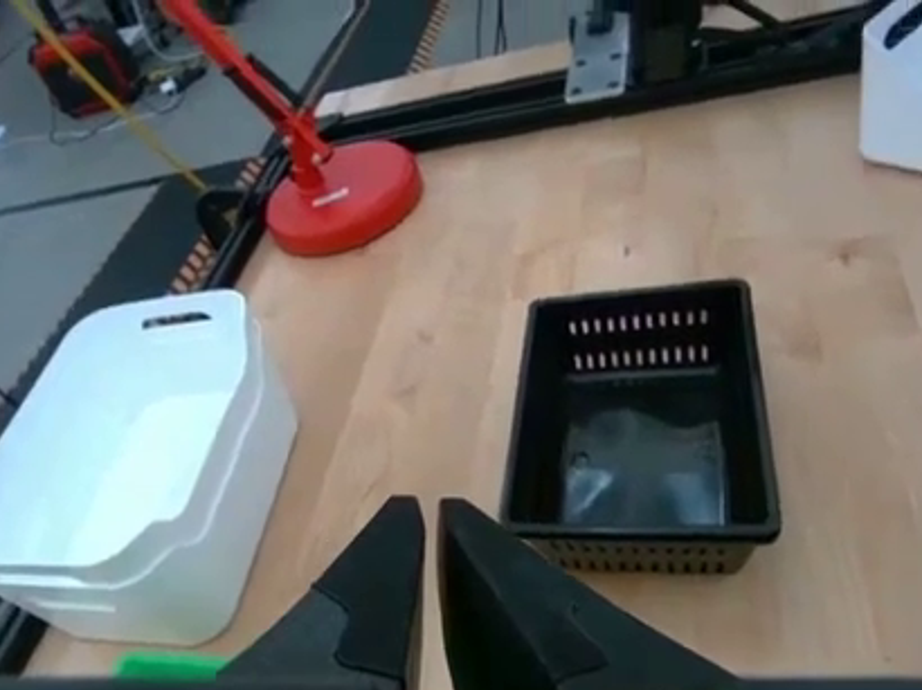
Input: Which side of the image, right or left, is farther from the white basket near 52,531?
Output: right
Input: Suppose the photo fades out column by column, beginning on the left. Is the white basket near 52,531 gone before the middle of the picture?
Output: yes
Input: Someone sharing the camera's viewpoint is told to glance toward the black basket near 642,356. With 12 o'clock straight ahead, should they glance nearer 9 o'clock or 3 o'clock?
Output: 3 o'clock
